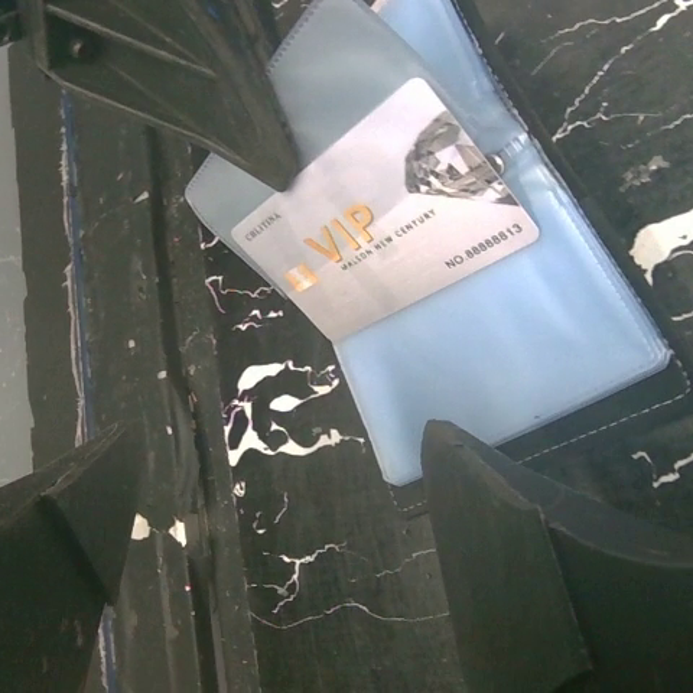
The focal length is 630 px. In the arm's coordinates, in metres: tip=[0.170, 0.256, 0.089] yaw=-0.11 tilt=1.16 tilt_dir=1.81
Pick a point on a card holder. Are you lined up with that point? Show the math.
Card holder: pixel (533, 342)
Spot straight below the gripper: (408, 437)
Gap right in the picture ~ 0.044 m
Gap up in the picture ~ 0.025 m
Picture right, in the arm's axes = (cos(yaw), sin(yaw)) = (cos(-0.11), sin(-0.11)) = (0.994, -0.110)
Picture up, in the arm's axes = (-sin(yaw), cos(yaw)) = (0.110, 0.994)
Move = gap right * picture right + gap up * picture up = 0.044 * (0.994, -0.110) + 0.025 * (0.110, 0.994) = (0.046, 0.020) m
New position = tip + move = (0.170, 0.256) + (0.046, 0.020) = (0.216, 0.276) m
Length of the move = sqrt(0.046**2 + 0.020**2) = 0.050 m
Lined up (within 0.02 m)? 0.050 >= 0.02, so no
